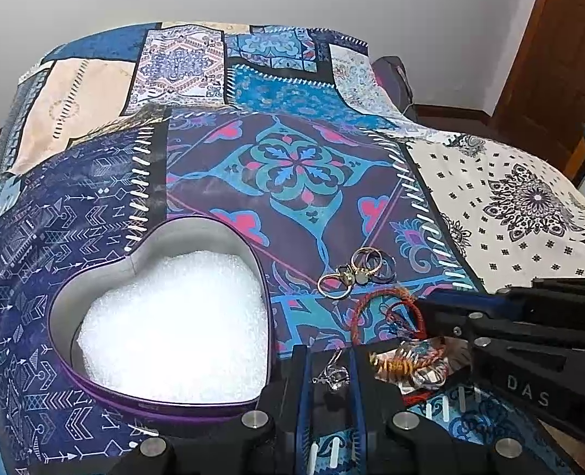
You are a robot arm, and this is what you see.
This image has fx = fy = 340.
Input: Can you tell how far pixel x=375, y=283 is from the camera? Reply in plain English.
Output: Measured from the camera, pixel x=375, y=283 is 19.6 cm away.
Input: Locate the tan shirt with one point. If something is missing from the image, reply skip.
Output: skip
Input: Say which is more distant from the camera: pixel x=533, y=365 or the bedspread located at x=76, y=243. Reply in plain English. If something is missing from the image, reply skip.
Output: Measured from the camera, the farther of pixel x=533, y=365 and the bedspread located at x=76, y=243 is the bedspread located at x=76, y=243.
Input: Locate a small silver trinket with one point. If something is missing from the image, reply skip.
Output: x=332, y=374
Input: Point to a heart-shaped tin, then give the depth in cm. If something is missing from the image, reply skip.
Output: x=60, y=314, 11.6 cm
